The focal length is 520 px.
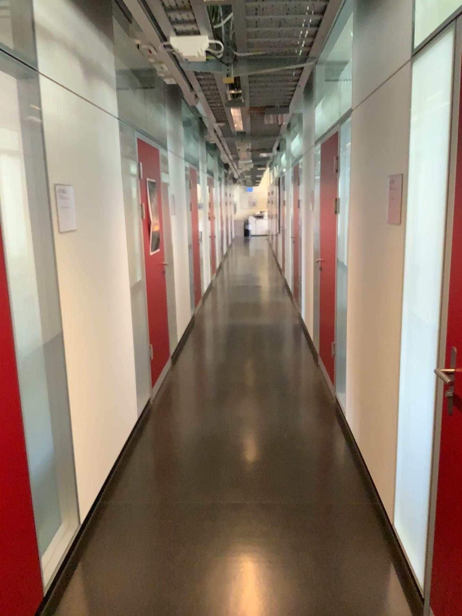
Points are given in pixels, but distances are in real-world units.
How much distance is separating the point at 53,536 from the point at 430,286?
1.93 metres

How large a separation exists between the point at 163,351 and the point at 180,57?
291 cm

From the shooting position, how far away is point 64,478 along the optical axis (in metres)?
2.40

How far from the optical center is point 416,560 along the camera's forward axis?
211cm

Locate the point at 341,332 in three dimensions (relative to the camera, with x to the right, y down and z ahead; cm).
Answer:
(80, 22, 369)

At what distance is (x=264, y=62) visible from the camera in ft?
8.75

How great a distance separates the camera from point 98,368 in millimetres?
2840

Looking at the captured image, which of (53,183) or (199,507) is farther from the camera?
(199,507)

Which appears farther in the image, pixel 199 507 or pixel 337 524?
pixel 199 507

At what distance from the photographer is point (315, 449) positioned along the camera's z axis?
3.37m

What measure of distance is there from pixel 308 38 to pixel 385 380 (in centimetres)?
161

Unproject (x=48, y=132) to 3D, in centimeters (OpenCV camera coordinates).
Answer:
(-77, -71, 218)

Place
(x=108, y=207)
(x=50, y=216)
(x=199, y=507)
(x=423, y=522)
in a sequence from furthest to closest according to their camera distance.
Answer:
(x=108, y=207) > (x=199, y=507) > (x=50, y=216) > (x=423, y=522)

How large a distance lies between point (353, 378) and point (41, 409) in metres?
1.95

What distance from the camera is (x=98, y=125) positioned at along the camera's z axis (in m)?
2.92

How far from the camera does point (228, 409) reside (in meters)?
4.05

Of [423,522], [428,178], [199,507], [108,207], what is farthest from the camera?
[108,207]

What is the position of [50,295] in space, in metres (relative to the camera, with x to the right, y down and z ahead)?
(-0.78, -0.02, 2.24)

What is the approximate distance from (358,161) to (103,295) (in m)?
1.69

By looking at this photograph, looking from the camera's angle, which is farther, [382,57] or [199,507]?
[199,507]

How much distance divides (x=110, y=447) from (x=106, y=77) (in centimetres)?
218

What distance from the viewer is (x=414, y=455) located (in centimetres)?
210

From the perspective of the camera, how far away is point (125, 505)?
279 centimetres
